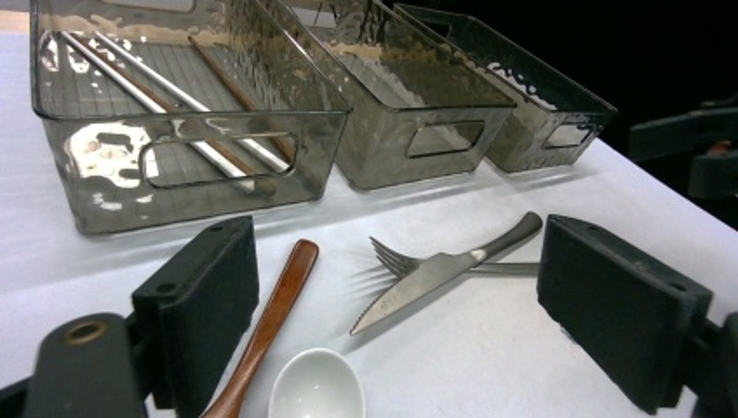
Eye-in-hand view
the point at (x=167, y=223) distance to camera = 221 mm
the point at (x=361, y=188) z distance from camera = 301 mm
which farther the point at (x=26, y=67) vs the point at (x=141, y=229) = the point at (x=26, y=67)
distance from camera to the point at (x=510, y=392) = 213 mm
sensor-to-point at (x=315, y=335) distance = 202 mm
